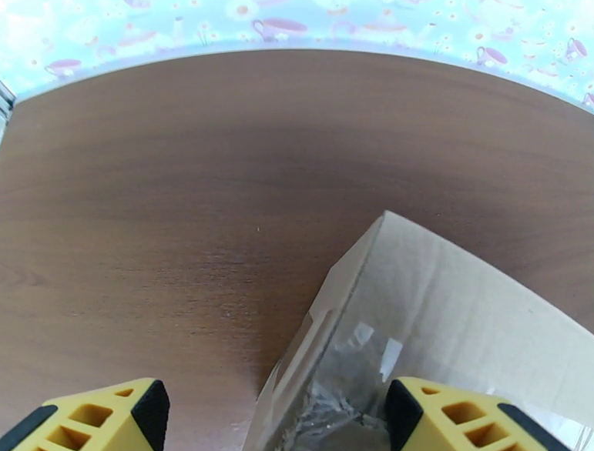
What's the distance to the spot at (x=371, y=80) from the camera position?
About 33.3 centimeters.

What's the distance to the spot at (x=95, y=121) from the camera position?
About 30.6 centimeters.

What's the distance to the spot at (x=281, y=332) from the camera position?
About 25.5 centimeters.

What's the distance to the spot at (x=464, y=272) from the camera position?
About 9.3 centimeters.

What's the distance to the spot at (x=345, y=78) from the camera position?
About 33.2 centimeters.

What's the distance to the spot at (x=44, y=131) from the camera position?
About 30.2 centimeters.

